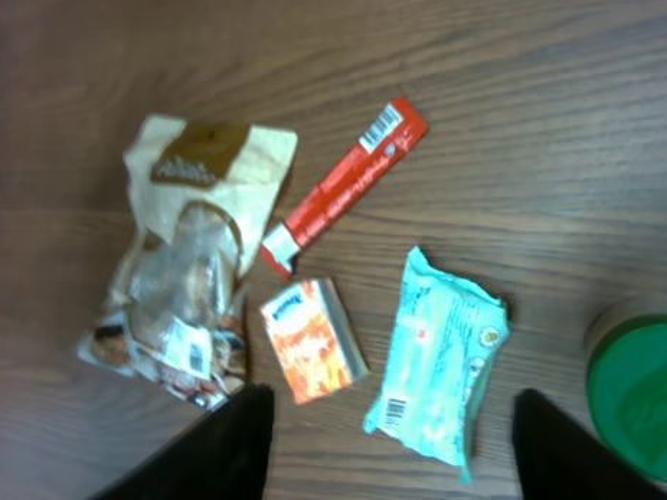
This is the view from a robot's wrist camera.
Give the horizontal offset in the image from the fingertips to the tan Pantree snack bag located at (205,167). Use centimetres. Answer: 14.9 centimeters left
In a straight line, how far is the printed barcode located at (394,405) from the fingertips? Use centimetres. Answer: 22.1 centimeters
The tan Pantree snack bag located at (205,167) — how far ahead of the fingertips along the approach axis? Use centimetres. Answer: 27.8 centimeters
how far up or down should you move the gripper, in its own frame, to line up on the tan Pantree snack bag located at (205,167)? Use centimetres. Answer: 2.9 centimeters down
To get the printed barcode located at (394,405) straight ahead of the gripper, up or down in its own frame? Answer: down
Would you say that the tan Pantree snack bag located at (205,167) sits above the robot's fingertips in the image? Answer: yes
